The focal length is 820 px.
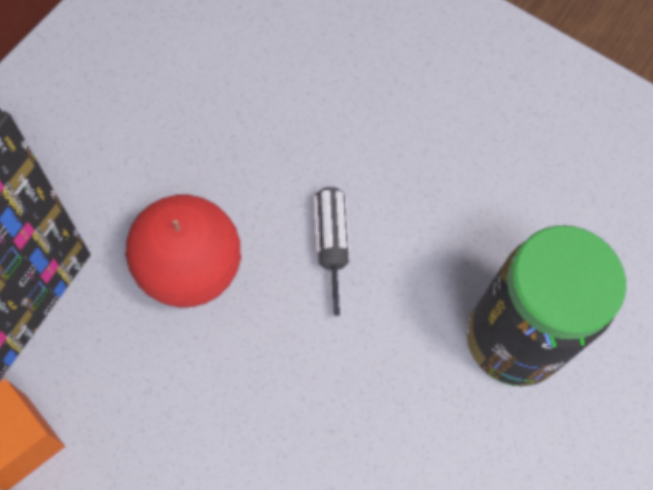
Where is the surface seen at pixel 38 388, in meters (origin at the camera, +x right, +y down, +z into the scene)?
(-0.178, 0.090, 0.510)

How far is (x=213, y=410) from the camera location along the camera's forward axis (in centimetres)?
50.9

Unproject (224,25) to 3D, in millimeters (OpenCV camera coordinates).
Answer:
(-75, -162, 624)

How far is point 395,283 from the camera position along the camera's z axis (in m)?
0.55

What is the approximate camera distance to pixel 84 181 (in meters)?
0.57

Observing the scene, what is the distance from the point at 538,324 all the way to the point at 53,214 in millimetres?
277

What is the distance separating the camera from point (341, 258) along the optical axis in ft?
1.75

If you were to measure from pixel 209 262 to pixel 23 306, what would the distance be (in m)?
0.11

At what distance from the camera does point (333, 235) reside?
0.54 m

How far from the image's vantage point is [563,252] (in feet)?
1.43

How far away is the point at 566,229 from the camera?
1.450 feet

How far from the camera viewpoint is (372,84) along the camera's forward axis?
2.001 feet
